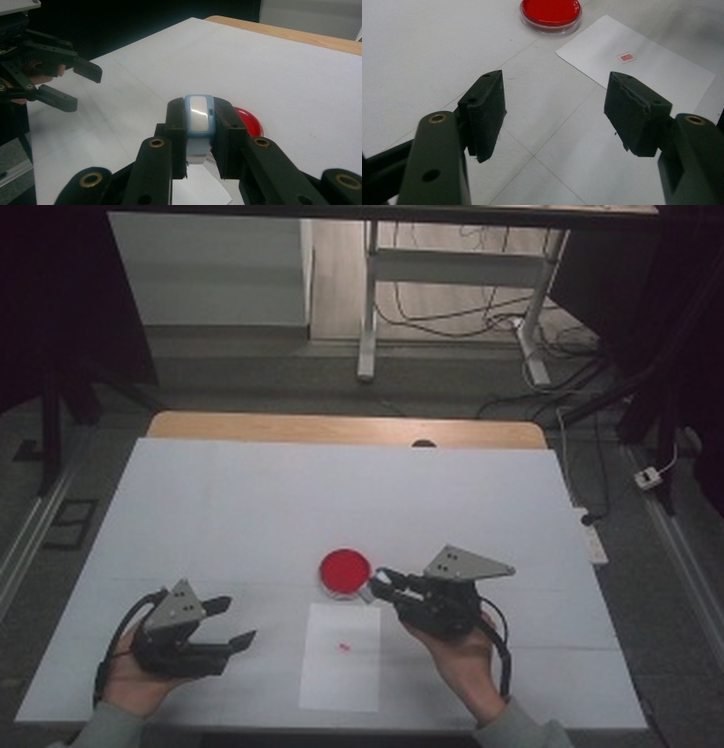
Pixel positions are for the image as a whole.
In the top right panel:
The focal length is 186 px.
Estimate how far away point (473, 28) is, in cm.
22.9
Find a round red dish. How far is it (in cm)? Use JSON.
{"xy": [551, 10], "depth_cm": 23.4}
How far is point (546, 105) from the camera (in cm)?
17.8
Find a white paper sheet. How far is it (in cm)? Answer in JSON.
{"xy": [635, 54], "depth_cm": 21.8}
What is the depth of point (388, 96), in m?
0.174
